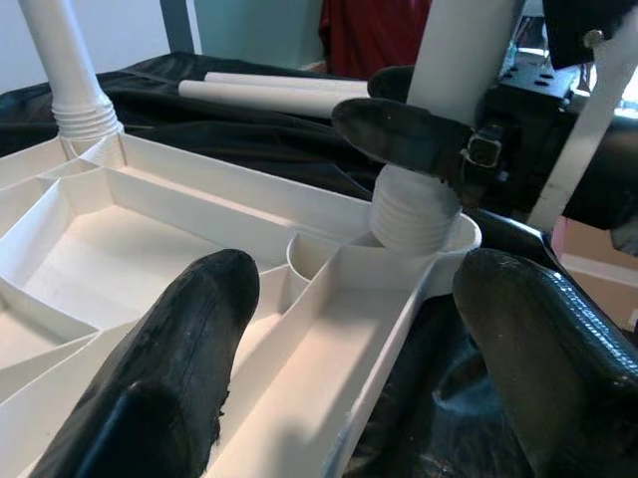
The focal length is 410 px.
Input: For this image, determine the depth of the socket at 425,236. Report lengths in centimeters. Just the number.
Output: 20.7
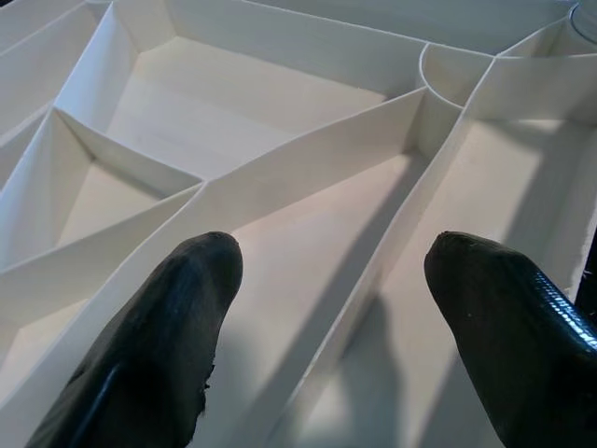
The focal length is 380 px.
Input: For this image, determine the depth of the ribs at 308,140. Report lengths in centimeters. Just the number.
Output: 15.5
